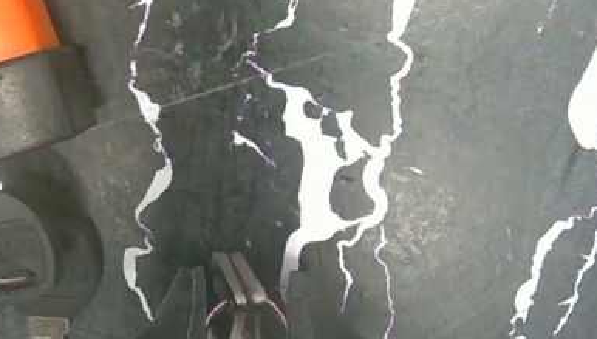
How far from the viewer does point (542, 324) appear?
158mm

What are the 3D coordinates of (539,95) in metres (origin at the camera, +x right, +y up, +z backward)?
(0.049, 0.015, -0.142)

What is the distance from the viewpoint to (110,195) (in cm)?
14.2

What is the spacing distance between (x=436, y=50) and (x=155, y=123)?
0.059 metres

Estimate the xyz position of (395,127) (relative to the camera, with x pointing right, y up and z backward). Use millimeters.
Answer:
(20, 9, -142)

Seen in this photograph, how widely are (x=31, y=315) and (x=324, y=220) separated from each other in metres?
0.069

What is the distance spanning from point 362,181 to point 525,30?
44mm

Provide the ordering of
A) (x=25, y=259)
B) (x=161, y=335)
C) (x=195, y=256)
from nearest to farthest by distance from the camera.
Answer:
(x=161, y=335) < (x=25, y=259) < (x=195, y=256)

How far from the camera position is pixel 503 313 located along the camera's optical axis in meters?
0.157

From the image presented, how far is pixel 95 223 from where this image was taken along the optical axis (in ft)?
0.473

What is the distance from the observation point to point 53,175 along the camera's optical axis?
14.0 cm

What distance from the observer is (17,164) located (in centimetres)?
13.6

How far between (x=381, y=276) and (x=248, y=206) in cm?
3.4

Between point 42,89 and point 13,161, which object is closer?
point 42,89

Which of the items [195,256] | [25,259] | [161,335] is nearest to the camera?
[161,335]

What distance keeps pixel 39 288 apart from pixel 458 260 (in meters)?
0.090

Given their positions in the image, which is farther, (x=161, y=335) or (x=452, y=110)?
(x=452, y=110)

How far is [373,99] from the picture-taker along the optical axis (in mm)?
140

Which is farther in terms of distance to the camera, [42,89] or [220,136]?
[220,136]

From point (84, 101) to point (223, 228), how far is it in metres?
0.041

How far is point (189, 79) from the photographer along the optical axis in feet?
0.447

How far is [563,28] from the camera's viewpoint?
0.452ft

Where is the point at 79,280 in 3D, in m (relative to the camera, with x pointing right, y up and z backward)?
(-0.048, -0.024, -0.143)
